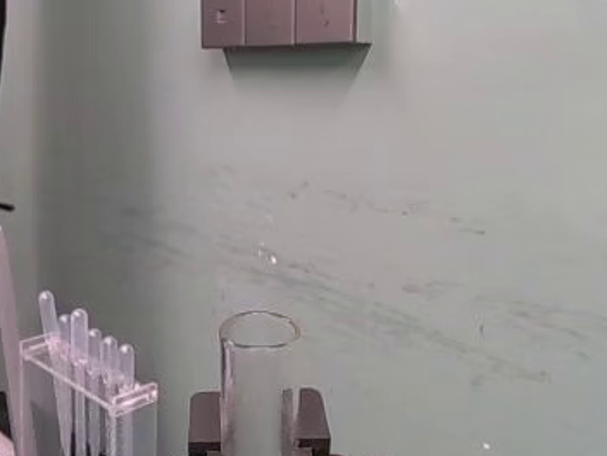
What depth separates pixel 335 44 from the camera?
0.802m

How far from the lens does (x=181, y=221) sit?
1.094m

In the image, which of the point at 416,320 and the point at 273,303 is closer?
the point at 416,320

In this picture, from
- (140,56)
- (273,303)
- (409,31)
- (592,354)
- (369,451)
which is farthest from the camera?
(140,56)

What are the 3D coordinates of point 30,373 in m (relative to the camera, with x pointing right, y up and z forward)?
(-0.275, -0.148, 0.667)

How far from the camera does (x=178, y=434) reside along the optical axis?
1176 millimetres

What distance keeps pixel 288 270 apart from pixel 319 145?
0.595 feet

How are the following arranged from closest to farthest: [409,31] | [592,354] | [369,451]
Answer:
[592,354]
[409,31]
[369,451]

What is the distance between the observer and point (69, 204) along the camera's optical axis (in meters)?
1.336

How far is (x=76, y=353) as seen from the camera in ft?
2.056

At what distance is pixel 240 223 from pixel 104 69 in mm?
434

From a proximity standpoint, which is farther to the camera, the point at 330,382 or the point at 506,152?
the point at 330,382

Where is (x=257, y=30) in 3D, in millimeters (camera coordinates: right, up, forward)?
(-60, 260, 877)

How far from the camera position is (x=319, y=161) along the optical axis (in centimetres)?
88.4

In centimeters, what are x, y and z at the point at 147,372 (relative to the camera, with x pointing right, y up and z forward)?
(-28.1, -25.8, 121.7)

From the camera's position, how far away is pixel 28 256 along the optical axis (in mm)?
1495

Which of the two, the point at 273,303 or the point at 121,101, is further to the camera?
the point at 121,101

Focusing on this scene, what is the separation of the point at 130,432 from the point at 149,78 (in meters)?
0.684

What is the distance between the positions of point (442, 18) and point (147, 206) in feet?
2.026

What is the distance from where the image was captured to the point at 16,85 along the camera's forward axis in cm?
143.6

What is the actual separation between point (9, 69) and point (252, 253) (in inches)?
33.12

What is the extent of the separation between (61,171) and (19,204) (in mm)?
220

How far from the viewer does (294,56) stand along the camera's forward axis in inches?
34.95
